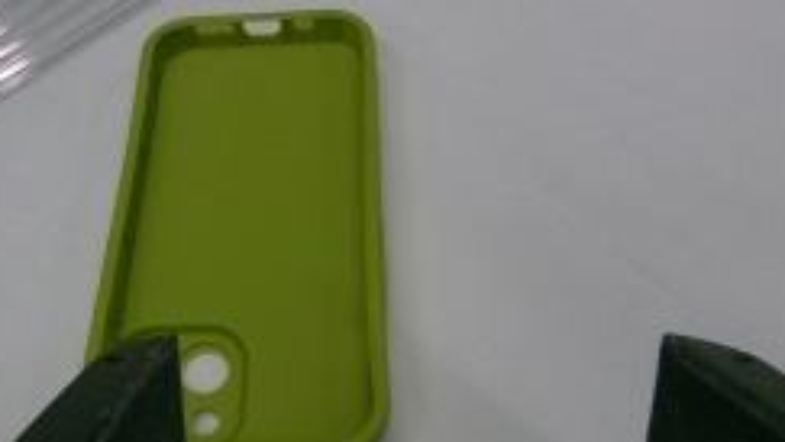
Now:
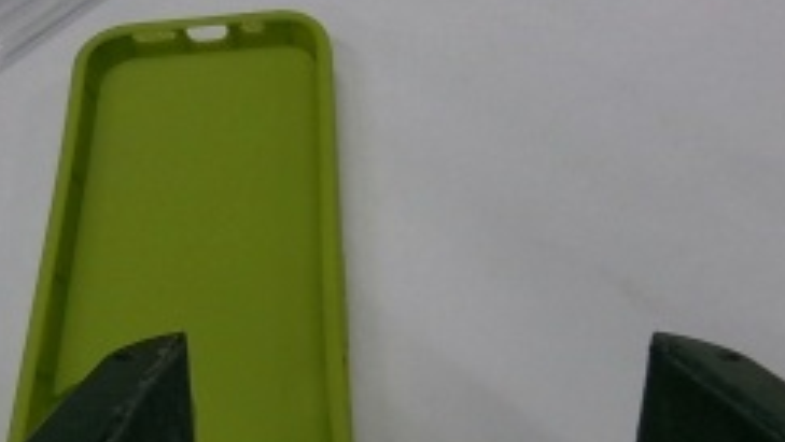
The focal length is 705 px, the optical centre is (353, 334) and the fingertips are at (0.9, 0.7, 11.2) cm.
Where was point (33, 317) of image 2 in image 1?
[104, 273]
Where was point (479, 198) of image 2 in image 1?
[505, 187]
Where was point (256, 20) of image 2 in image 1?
[307, 17]
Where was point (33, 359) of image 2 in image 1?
[104, 309]
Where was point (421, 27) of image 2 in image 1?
[457, 28]
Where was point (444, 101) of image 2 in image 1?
[476, 97]
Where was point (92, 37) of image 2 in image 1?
[158, 26]
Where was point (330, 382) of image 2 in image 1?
[370, 333]
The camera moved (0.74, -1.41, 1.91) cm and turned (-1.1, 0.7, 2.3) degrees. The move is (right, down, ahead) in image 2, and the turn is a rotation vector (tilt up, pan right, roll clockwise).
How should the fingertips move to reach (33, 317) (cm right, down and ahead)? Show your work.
Same point in image 1: (104, 273)
Lens distortion: small
With the camera's turn undone = (104, 273) rotated by (1.1, -0.7, -2.3) degrees = (91, 269)
Shift in x = 91 - 33 = 58 px
Pixels from centre = 91 - 353 = -262 px
Depth = (focal length * move right - pixels from centre * move ahead) / shift = (705 * 0.74 - (-262) * 1.91) / 58 = (521.7 - (-500.42)) / 58 = 1022.12 / 58 = 17.6 cm
Right of the camera = (x - centre x) * depth / focal length = (33 - 353) * 17.6 / 705 = -8.0 cm
Down from the camera = (y - centre y) * depth / focal length = (317 - 334) * 17.6 / 705 = -0.4 cm
Offset = (right, down, depth) - fingertips = (-8.0, -0.4, 17.6) - (0.9, 0.7, 11.2) = (-8.9, -1.1, 6.4) cm
Would the fingertips close on that exact spot? no
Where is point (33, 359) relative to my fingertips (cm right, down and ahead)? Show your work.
Same point in image 1: (104, 309)
Lens distortion: small
With the camera's turn undone = (104, 309) rotated by (1.1, -0.7, -2.3) degrees = (93, 306)
Shift in x = 93 - 33 = 60 px
Pixels from centre = 93 - 353 = -260 px
Depth = (focal length * move right - pixels from centre * move ahead) / shift = (705 * 0.74 - (-260) * 1.91) / 60 = (521.7 - (-496.6)) / 60 = 1018.3 / 60 = 17.0 cm
Right of the camera = (x - centre x) * depth / focal length = (33 - 353) * 17.0 / 705 = -7.7 cm
Down from the camera = (y - centre y) * depth / focal length = (359 - 334) * 17.0 / 705 = 0.6 cm
Offset = (right, down, depth) - fingertips = (-7.7, 0.6, 17.0) - (0.9, 0.7, 11.2) = (-8.6, -0.1, 5.8) cm
Would the fingertips close on that exact spot? no
